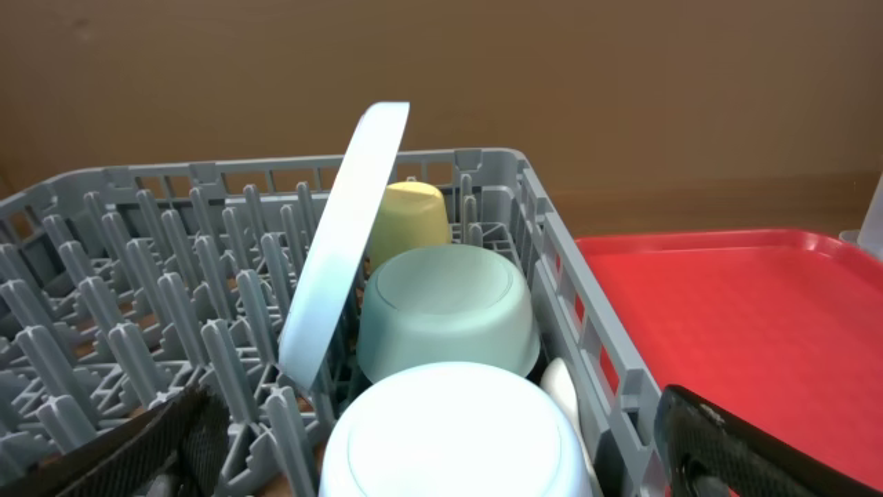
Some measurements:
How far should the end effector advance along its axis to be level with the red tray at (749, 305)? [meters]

For the fingertips to be even with the red tray at (749, 305), the arm must advance 0.254 meters.

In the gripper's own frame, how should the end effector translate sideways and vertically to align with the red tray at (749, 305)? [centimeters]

The alignment correction needed for the red tray at (749, 305) in the gripper's own frame is 26.6 centimeters to the right and 14.0 centimeters down.

